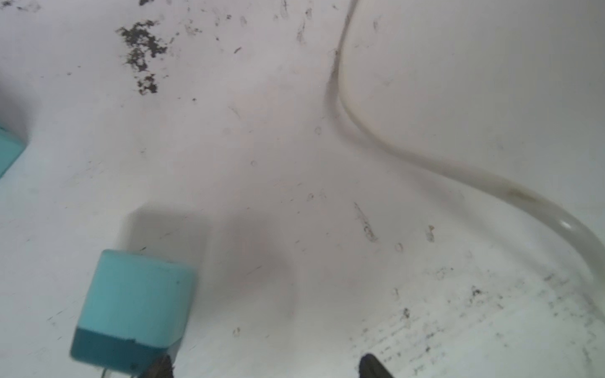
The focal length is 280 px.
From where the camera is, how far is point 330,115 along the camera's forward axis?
0.165 metres

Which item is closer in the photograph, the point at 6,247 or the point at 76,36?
the point at 6,247

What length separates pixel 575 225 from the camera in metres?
0.163

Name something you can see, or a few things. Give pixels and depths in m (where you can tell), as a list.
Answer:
- teal plug (134, 308): 0.111 m
- white cable (474, 173)

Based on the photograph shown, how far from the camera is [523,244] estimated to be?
159mm

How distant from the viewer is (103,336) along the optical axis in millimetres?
107

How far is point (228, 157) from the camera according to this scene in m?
0.154

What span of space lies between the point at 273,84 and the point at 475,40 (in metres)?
0.119

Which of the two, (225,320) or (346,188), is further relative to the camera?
(346,188)

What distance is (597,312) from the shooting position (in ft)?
0.509

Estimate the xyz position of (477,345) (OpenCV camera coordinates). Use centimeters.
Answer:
(8.4, 7.2, 14.6)

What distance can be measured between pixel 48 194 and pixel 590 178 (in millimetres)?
291

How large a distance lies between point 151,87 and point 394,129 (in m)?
0.141

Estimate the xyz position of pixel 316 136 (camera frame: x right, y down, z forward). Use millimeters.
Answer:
(6, -27, 162)

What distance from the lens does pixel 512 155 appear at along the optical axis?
0.170 m

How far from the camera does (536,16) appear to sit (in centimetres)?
19.1

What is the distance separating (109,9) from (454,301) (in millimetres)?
252
